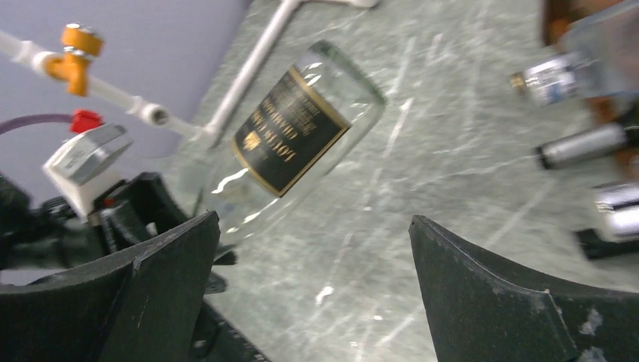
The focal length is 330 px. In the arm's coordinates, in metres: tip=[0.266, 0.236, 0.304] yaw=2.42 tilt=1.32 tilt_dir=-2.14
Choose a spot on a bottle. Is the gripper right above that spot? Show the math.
Bottle: pixel (320, 109)
Where the gripper would land: (454, 281)
Gap right in the picture ≈ -0.025 m
Gap up in the picture ≈ 0.098 m
Picture right, in the arm's axes = (cos(yaw), sin(yaw)) = (cos(2.42), sin(2.42)) = (-0.751, 0.661)
Picture up, in the arm's axes = (-sin(yaw), cos(yaw)) = (-0.661, -0.751)
Move = gap right × picture right + gap up × picture up = -0.025 × (-0.751, 0.661) + 0.098 × (-0.661, -0.751) = (-0.046, -0.090) m
New position = tip + move = (0.266, 0.236) + (-0.046, -0.090) = (0.220, 0.146) m
Length of the move = √((-0.046)² + (-0.090)²) = 0.101 m
Lined up (within 0.02 m)? 0.101 ≥ 0.02, so no
